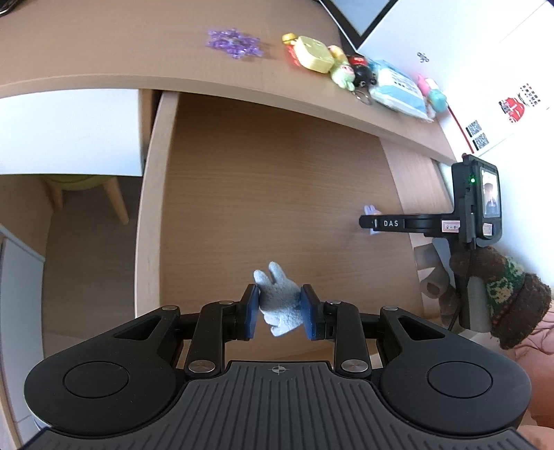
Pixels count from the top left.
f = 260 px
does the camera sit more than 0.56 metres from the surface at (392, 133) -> No.
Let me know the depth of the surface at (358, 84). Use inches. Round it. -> 11 inches.
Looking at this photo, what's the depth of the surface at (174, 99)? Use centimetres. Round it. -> 21 centimetres.
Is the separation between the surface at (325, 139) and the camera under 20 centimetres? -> No.
